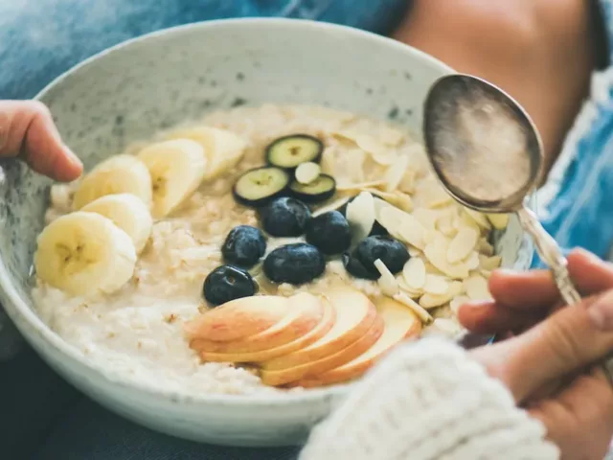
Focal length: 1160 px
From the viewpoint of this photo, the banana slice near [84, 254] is 13.8 inches away.
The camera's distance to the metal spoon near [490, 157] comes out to 13.7 inches.
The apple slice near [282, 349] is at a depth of 12.8 inches.
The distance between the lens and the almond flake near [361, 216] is 14.7 inches.
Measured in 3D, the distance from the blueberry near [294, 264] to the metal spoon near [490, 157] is 2.7 inches.
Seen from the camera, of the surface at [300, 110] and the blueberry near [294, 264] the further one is the surface at [300, 110].
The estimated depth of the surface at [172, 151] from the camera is 15.5 inches.
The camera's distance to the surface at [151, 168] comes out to 15.5 inches.
